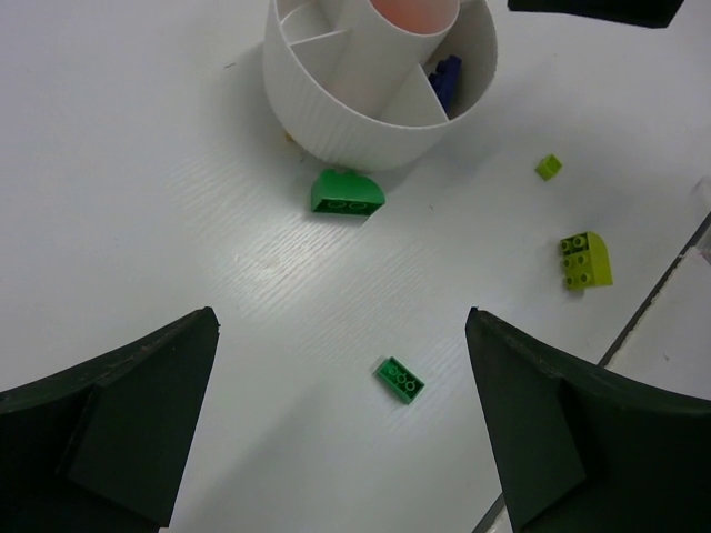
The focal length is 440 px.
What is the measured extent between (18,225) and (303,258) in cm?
17.8

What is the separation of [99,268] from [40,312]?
0.134 ft

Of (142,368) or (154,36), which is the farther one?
(154,36)

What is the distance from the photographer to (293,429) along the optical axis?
0.957 ft

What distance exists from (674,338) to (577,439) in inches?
16.73

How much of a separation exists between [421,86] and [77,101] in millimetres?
228

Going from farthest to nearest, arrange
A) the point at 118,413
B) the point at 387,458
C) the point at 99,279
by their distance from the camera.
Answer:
the point at 387,458 > the point at 99,279 > the point at 118,413

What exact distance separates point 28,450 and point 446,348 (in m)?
0.298

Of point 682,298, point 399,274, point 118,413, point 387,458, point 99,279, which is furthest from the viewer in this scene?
point 682,298

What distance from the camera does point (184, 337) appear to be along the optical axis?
12.4 cm

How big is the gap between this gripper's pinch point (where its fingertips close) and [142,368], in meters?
0.066

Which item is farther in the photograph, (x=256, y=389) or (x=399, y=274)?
(x=399, y=274)

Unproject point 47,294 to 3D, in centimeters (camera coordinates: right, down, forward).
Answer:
(-19.0, 1.7, 26.2)

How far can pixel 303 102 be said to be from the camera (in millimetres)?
261

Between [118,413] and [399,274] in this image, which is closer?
[118,413]

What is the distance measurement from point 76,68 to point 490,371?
328 millimetres

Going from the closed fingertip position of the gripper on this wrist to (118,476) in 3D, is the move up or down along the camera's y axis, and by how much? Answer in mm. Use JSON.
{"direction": "down", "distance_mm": 25}

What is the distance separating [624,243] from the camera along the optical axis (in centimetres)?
41.9

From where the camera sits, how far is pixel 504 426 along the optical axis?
0.372 feet

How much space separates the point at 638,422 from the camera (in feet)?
0.193

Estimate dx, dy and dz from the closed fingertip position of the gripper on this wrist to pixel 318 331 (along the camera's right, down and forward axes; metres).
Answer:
(-0.023, 0.027, 0.160)

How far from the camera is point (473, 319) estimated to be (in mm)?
144

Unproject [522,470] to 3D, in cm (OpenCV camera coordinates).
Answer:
(3.8, 4.8, 10.2)

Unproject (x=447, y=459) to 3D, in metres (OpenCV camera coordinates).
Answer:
(0.065, 0.142, 0.320)

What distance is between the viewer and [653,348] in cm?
39.9

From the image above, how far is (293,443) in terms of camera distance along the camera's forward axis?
0.951 ft

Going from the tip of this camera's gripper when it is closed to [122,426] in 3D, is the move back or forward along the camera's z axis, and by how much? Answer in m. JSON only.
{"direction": "back", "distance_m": 0.058}
